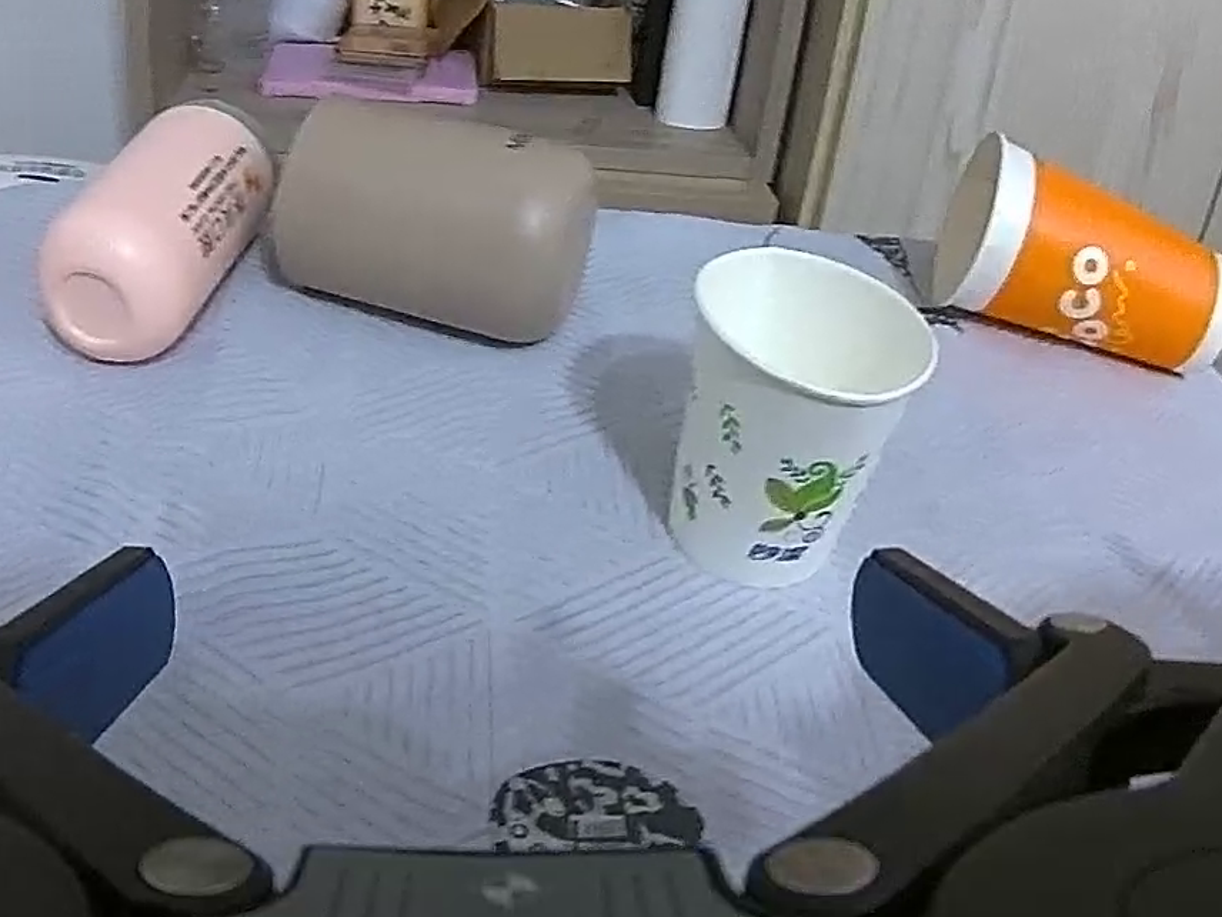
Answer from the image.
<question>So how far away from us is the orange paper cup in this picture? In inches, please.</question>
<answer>The range from the camera to the orange paper cup is 16.0 inches.</answer>
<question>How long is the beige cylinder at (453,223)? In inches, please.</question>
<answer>The maximum extent of the beige cylinder at (453,223) is roughly 4.4 inches.</answer>
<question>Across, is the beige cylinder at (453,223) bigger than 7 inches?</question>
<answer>no</answer>
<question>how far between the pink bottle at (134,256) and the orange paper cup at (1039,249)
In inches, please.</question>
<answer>The real-world distance between the pink bottle at (134,256) and the orange paper cup at (1039,249) is approximately 13.9 inches.</answer>
